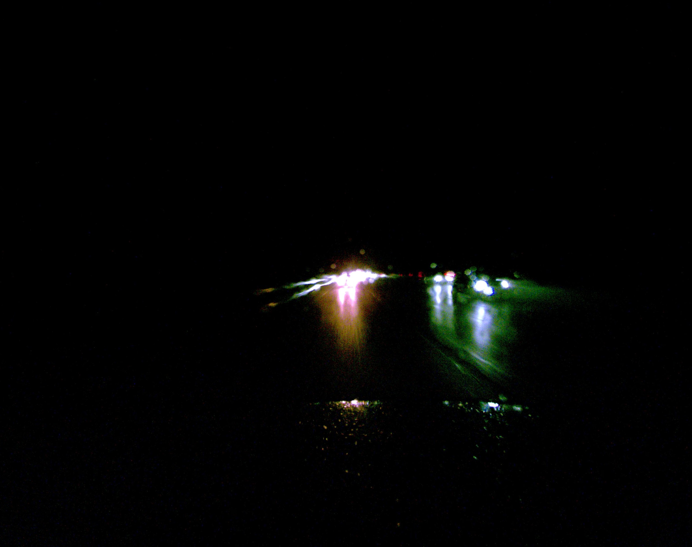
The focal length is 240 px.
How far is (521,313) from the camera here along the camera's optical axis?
886 centimetres

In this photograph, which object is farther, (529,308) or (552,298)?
(552,298)

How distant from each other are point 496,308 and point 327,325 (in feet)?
23.8

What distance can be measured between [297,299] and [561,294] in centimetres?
1640

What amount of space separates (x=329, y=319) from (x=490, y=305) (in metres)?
7.42

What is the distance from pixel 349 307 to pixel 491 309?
20.3 feet

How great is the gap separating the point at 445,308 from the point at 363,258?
8.56 m

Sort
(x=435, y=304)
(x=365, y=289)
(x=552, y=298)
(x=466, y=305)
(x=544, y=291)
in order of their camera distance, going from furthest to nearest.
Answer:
(x=365, y=289) > (x=544, y=291) > (x=552, y=298) > (x=435, y=304) > (x=466, y=305)

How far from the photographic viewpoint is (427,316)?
9.13 m

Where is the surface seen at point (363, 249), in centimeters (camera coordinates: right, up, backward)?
(22, 36, -324)

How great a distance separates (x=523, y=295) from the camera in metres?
14.6

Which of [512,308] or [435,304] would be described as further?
[435,304]

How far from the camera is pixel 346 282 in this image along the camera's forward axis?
29.5 metres

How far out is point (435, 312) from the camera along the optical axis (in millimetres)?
9813

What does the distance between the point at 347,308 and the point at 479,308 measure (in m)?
5.79

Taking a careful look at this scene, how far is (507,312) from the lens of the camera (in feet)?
30.2

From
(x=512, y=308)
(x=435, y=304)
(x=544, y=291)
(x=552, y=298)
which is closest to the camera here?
(x=512, y=308)

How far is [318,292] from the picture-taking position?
74.3 feet

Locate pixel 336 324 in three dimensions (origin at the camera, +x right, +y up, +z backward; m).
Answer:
(-0.36, -1.60, -8.01)

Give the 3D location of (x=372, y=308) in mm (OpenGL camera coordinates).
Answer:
(1153, -1522, -11352)

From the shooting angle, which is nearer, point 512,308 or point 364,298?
point 512,308

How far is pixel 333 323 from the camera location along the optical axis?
8.29 m

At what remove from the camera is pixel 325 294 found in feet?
66.1
